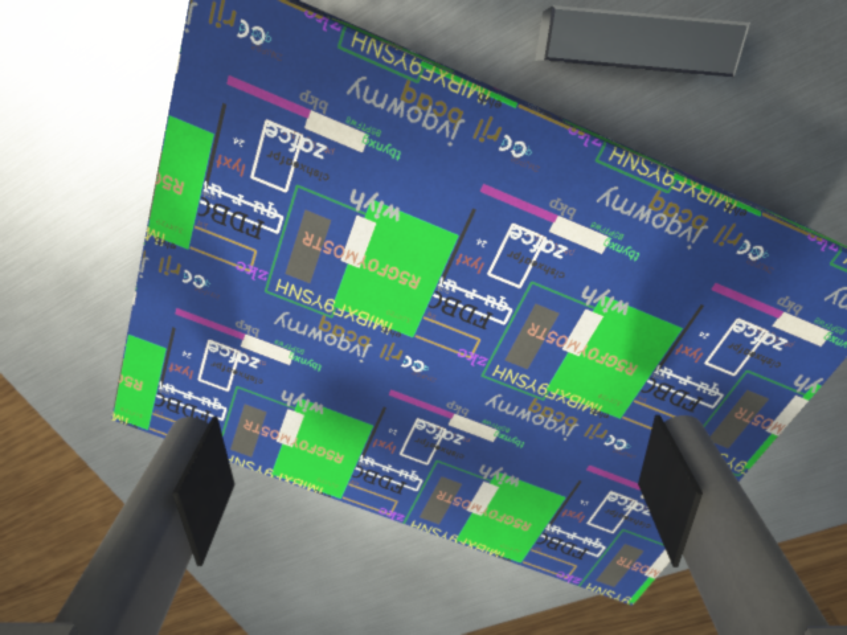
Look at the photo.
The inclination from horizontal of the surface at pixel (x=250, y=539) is 0°.
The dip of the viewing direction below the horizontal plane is 65°.
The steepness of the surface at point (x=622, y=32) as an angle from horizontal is 0°.
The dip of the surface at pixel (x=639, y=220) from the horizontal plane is 0°.
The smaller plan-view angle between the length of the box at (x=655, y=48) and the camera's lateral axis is 5°.
